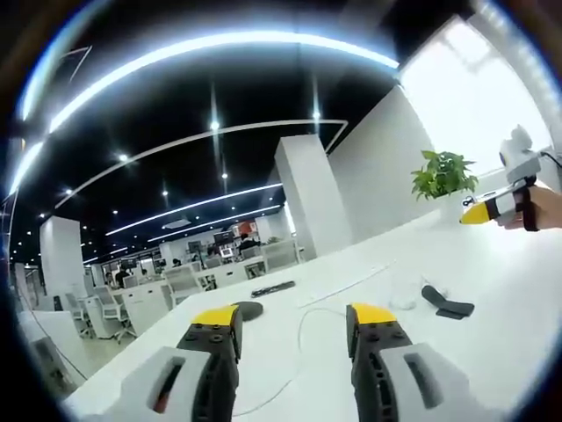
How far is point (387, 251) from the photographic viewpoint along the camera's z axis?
0.563 m

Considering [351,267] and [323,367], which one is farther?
[351,267]

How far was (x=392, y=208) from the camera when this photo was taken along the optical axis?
2351 mm

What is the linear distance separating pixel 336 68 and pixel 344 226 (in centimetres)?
213.0

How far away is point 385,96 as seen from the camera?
1875mm

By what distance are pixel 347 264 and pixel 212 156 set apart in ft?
9.916

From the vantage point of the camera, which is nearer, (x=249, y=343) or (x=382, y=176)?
(x=249, y=343)

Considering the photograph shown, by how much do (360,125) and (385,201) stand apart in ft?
4.215

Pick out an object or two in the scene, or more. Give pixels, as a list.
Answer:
- white desktop (518,290)

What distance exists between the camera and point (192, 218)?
4.356m

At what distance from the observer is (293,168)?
2.583 m

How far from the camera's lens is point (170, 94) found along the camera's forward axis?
1411 mm

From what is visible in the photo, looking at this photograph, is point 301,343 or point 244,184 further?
point 244,184

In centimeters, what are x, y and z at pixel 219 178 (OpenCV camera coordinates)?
(-145.5, -86.3, 355.4)

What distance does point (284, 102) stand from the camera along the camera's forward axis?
210.4 cm

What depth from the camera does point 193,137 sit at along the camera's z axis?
7.250 ft

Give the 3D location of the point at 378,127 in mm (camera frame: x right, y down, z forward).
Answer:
(1283, -1350, 2198)

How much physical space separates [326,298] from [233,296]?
0.353 meters
